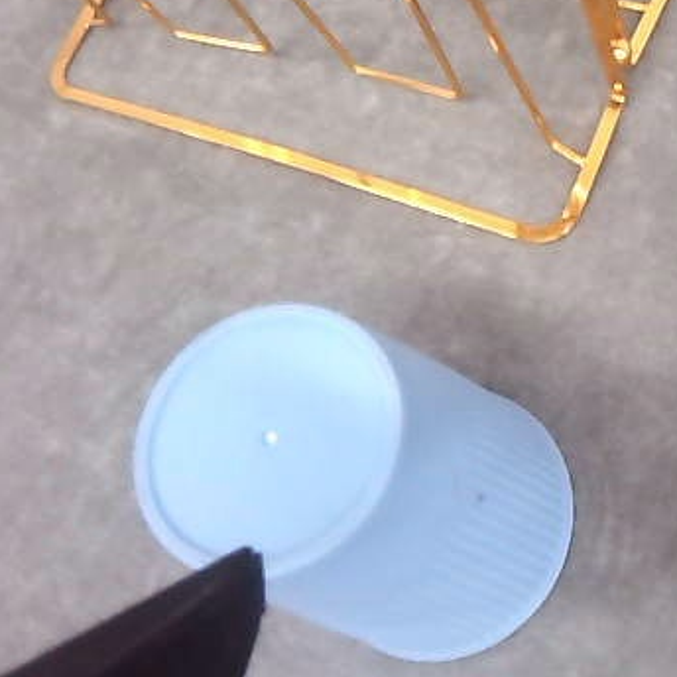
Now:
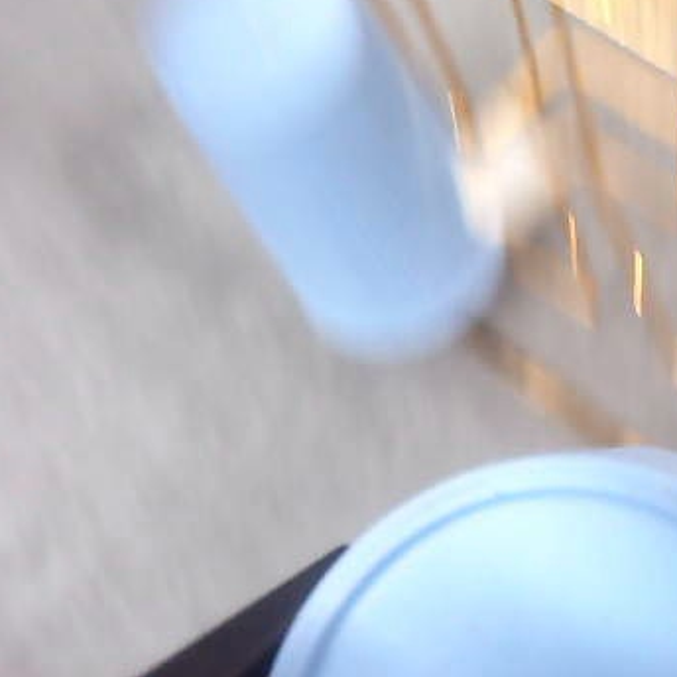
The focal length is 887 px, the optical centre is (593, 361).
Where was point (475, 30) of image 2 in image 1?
out of view
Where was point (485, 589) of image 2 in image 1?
moved
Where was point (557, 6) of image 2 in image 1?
out of view
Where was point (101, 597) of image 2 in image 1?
out of view
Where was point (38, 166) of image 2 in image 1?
out of view
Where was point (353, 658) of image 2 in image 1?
moved
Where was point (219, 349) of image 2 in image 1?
out of view
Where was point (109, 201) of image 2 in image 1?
out of view
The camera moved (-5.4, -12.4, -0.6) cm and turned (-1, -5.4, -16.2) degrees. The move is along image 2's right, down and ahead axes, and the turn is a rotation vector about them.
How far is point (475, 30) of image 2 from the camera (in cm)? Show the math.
Same point in image 1: out of view, so can't triangulate
Depth by eye ≈ 41.1 cm
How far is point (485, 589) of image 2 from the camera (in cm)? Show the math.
Same point in image 1: it moved, so can't triangulate
Depth by eye ≈ 8.4 cm
